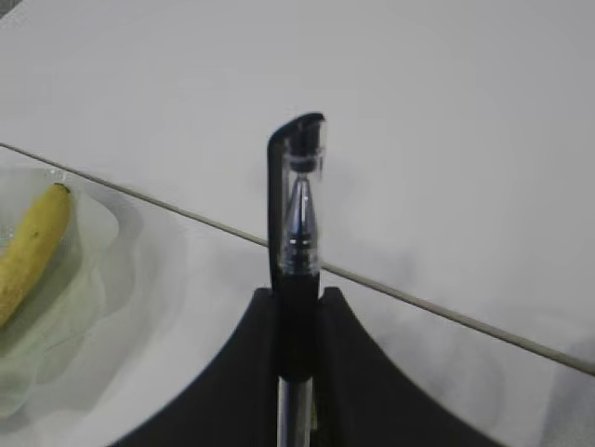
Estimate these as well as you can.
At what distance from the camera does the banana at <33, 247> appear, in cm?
37.3 centimetres
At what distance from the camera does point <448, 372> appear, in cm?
33.2 centimetres
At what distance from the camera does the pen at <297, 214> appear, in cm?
10.0 centimetres
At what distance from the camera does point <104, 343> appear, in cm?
37.1 centimetres
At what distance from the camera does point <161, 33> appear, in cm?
60.6 centimetres
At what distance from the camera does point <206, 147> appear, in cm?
48.2 centimetres
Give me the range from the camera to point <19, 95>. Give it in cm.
56.3 centimetres
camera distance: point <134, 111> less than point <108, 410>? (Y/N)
N
